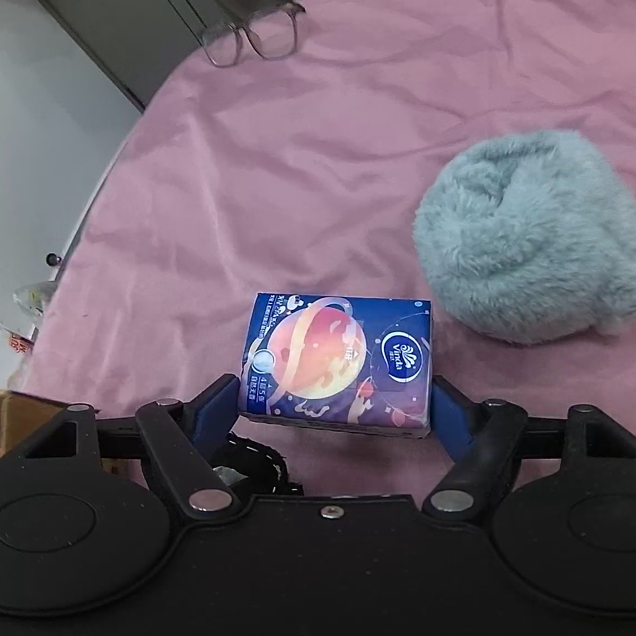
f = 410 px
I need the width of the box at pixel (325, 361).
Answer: ~62 millimetres
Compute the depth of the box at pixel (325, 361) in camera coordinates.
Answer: ~130 millimetres
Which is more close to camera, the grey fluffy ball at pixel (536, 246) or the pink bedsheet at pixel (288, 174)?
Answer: The grey fluffy ball
